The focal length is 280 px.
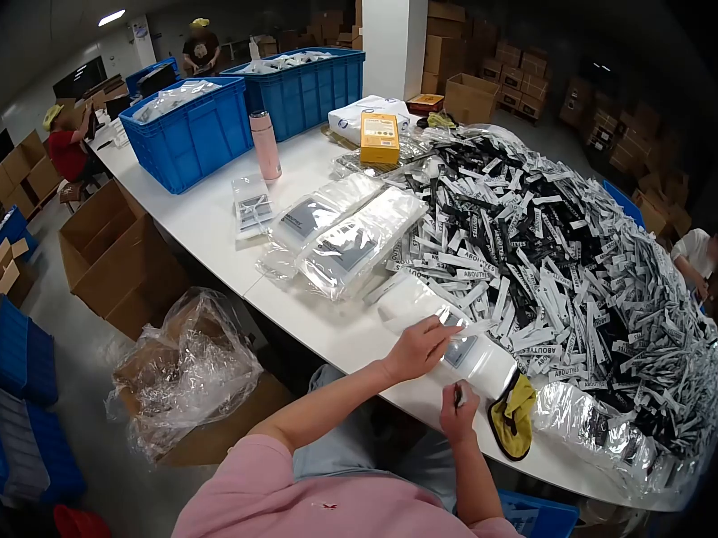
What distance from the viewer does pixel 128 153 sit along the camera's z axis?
44.22 inches

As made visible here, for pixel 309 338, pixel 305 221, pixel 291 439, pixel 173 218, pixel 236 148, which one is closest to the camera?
pixel 291 439

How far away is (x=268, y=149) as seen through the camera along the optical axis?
2.584 ft

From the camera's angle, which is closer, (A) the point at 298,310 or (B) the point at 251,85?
(A) the point at 298,310

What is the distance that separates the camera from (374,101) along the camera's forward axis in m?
1.064

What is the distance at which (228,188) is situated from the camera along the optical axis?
0.803 meters

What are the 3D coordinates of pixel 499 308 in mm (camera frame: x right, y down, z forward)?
(327, 91, 574)

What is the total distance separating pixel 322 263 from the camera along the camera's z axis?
1.815 feet

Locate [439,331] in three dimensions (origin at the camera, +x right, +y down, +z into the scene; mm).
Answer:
(123, 93, 395)

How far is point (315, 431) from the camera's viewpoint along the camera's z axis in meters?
0.333

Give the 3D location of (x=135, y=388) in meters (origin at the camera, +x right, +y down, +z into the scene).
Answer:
(-0.633, 0.352, 0.540)

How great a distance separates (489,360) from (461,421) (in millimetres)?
160

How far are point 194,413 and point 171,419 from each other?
0.072 meters

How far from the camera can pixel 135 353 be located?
0.611m

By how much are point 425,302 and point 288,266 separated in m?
0.315

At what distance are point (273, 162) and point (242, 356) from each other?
607mm

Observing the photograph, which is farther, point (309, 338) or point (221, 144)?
point (221, 144)

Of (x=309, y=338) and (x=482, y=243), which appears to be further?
(x=482, y=243)

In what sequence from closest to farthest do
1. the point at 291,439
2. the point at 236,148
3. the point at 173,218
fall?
the point at 291,439, the point at 173,218, the point at 236,148

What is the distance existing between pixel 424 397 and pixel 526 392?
21.8cm

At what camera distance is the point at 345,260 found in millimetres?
558

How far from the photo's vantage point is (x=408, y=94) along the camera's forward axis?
2.436 metres

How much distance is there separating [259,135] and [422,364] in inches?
30.65
